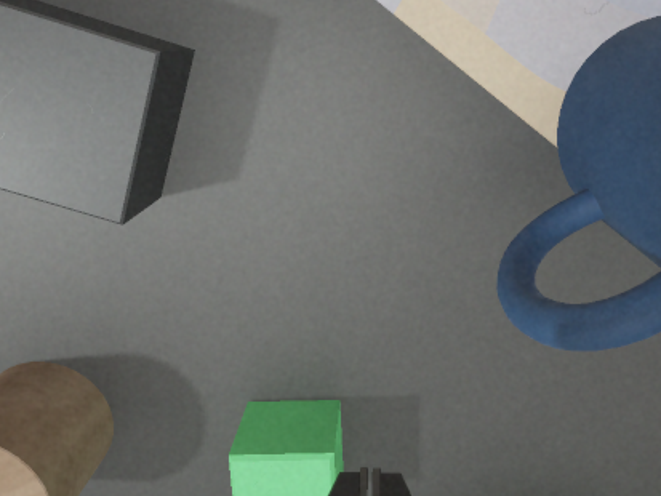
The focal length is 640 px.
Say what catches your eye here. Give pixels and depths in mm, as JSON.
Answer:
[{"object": "cube", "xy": [284, 468], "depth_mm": 205}, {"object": "cylinder", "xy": [2, 469], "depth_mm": 197}, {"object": "box", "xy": [42, 100], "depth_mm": 173}]

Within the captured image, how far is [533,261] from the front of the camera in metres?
0.169

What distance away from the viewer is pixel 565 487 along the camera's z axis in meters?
0.239

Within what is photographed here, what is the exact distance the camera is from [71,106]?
173 mm

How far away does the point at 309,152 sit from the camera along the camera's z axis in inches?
8.13

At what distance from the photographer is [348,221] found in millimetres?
213

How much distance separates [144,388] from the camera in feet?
0.783

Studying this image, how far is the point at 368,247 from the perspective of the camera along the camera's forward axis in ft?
0.706
